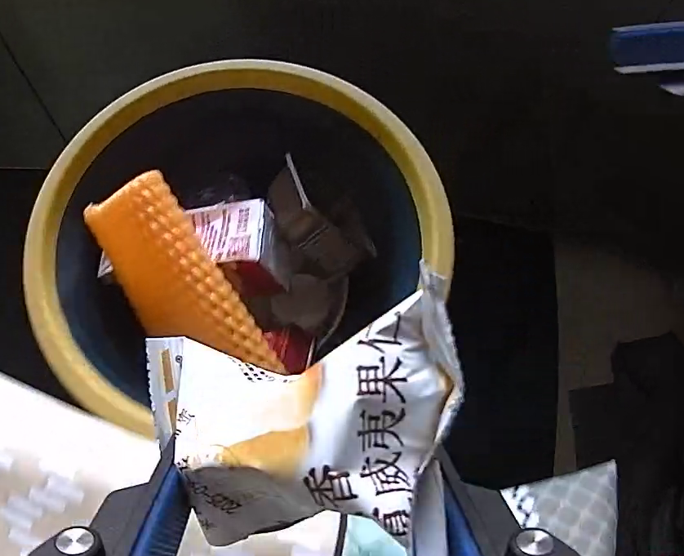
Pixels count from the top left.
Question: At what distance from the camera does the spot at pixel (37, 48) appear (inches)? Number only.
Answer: 21.6

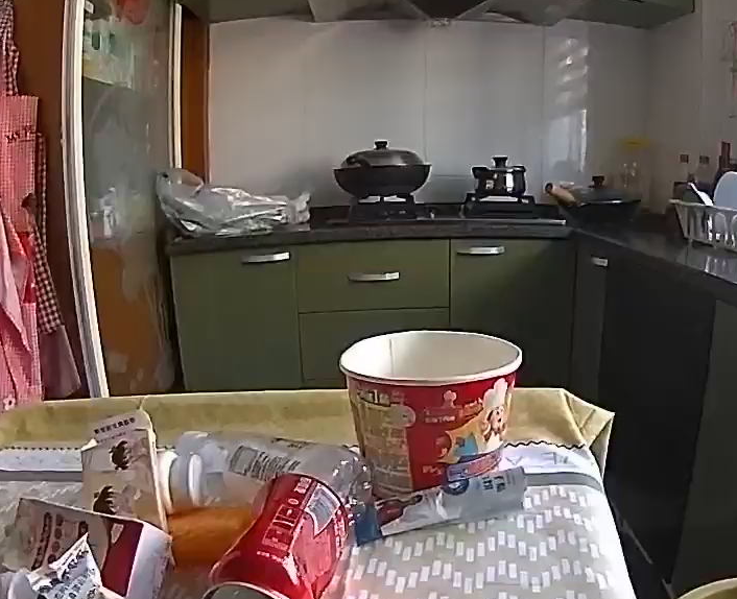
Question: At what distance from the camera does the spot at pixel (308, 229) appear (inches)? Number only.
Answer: 78.9

